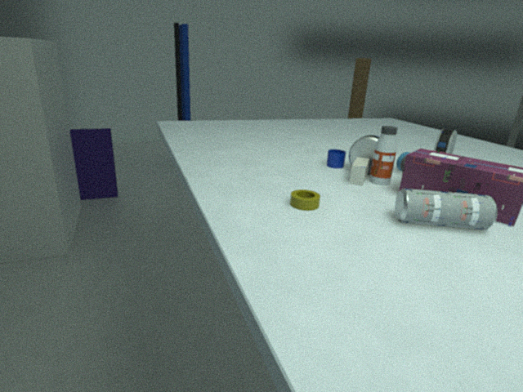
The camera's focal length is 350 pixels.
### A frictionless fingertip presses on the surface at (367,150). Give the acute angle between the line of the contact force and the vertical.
90°.

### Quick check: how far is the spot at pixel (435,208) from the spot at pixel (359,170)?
204 millimeters.

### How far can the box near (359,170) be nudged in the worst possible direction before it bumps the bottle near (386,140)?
8 millimeters.

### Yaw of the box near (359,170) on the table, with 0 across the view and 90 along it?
68°.

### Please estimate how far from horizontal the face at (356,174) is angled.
90°.

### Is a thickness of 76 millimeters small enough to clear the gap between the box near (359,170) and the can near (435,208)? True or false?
True.

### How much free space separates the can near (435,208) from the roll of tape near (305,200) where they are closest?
121 millimeters.

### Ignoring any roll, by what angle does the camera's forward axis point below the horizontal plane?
22°.

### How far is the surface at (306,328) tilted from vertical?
90°.

